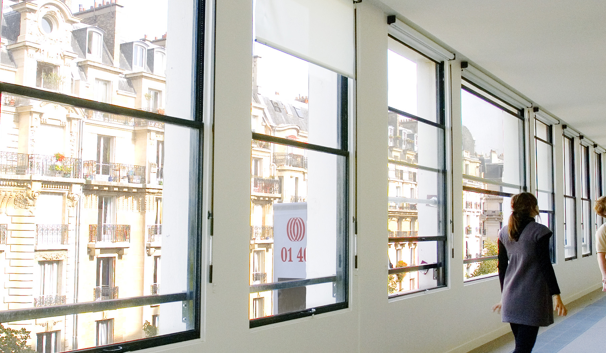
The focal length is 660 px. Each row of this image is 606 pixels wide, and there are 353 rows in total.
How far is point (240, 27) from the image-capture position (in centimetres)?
387

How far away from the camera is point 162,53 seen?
11.3ft

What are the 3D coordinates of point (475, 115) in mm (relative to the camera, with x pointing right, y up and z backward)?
(2031, 725, -7971)

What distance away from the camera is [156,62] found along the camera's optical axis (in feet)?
11.1

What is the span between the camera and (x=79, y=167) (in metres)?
2.93

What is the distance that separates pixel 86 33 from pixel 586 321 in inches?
323

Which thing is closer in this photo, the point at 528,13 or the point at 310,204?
the point at 310,204

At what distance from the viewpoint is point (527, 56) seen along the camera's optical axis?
6.99 m

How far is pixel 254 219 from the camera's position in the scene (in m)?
4.05

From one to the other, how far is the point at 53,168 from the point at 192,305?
1125 millimetres

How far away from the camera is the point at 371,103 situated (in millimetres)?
5323

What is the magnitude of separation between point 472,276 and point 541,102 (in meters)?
3.35

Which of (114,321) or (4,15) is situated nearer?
(4,15)

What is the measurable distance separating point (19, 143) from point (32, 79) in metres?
0.28

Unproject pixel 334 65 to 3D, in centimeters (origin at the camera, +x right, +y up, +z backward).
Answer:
(23, 81, -482)

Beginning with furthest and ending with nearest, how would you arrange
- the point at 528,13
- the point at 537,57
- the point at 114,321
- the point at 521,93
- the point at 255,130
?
the point at 521,93
the point at 537,57
the point at 528,13
the point at 255,130
the point at 114,321

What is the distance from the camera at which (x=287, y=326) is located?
4165 mm

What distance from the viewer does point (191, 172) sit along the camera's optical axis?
11.7ft

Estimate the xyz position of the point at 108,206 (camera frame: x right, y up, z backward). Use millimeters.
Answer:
(-919, -142, -3064)

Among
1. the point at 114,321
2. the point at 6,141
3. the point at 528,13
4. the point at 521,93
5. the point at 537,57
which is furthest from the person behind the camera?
the point at 521,93

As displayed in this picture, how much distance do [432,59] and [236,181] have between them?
12.2 feet

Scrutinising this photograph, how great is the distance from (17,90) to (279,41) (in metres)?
1.99

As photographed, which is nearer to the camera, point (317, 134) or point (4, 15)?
point (4, 15)
